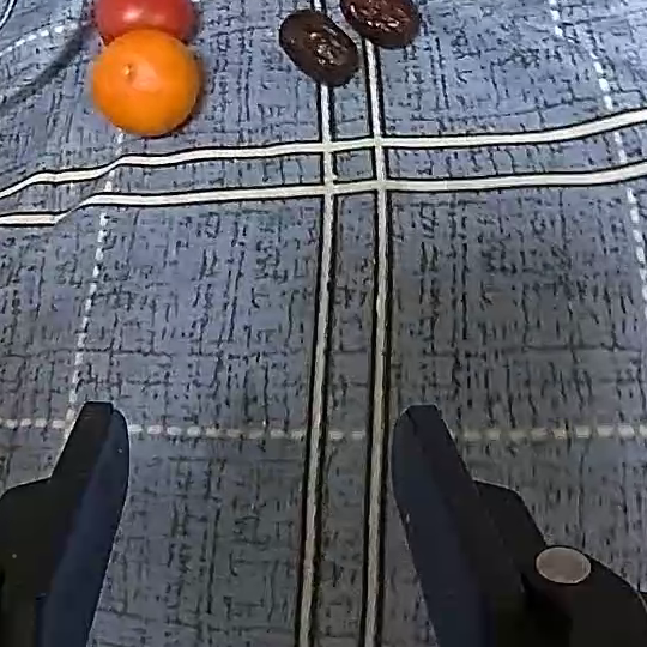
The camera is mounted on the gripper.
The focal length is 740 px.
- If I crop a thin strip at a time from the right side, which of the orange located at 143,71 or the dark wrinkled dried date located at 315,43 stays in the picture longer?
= the orange
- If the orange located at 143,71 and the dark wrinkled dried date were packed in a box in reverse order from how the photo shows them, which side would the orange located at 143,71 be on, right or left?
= right
